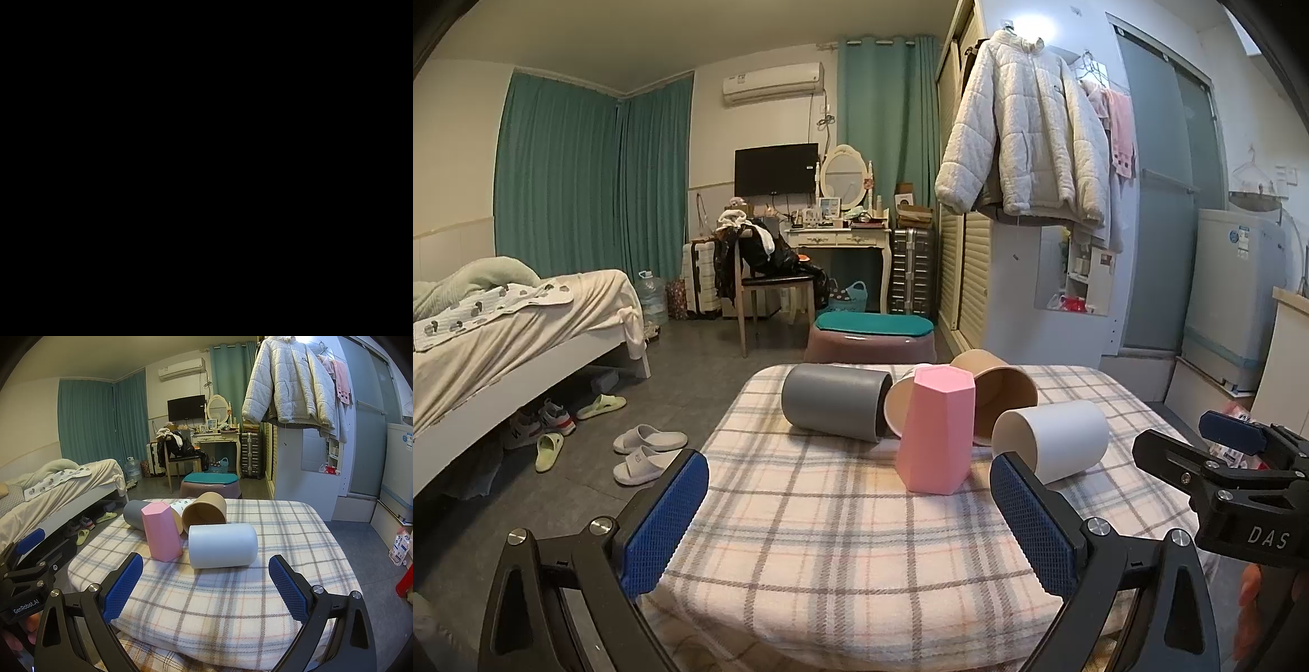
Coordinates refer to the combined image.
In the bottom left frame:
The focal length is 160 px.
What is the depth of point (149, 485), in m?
2.48
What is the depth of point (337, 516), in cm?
113.3
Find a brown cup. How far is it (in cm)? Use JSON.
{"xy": [205, 510], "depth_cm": 36.0}
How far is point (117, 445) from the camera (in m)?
3.22
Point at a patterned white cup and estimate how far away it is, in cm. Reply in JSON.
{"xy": [178, 508], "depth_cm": 32.8}
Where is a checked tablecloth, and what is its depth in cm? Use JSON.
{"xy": [231, 595], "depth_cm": 20.3}
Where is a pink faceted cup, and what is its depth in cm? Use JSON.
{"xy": [161, 531], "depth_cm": 25.4}
